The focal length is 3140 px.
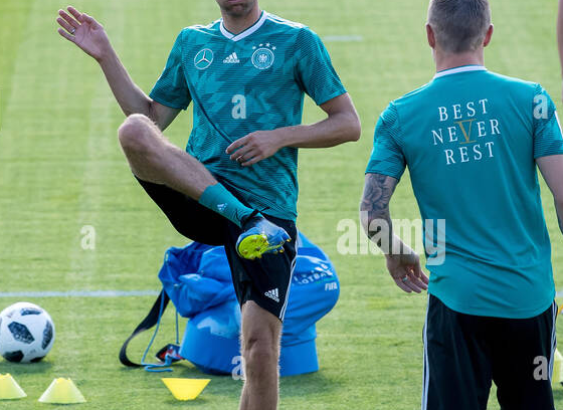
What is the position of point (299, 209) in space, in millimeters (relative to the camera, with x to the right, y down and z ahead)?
(111, 29, 19873)

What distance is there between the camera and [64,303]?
55.8 ft

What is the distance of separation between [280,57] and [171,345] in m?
3.86

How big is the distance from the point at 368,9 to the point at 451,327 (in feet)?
60.3

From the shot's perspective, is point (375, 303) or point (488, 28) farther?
point (375, 303)

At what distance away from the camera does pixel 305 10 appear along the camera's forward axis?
28.2 m

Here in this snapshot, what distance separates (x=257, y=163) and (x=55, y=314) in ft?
16.2

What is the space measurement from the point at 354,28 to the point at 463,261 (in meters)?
17.3

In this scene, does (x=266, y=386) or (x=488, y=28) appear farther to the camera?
(x=266, y=386)

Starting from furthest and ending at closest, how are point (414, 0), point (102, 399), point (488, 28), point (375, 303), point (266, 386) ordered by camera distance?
point (414, 0) > point (375, 303) > point (102, 399) > point (266, 386) > point (488, 28)

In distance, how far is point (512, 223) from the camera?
10.0 metres

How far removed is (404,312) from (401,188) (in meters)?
4.29

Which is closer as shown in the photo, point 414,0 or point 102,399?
point 102,399

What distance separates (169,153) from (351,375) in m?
3.72

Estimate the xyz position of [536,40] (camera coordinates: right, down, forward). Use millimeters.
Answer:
(2170, -1400, 26719)

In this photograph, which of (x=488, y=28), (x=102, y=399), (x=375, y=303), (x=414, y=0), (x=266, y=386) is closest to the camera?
(x=488, y=28)

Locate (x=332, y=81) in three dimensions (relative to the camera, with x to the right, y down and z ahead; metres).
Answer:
(0.19, -0.47, 12.06)

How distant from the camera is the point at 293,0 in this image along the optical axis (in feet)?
93.9

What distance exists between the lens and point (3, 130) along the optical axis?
22.7 meters

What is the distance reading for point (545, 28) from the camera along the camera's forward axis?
27266 millimetres

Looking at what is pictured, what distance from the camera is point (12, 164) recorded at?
21.5 meters

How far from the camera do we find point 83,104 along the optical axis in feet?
78.6

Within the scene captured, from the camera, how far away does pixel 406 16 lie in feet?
92.0
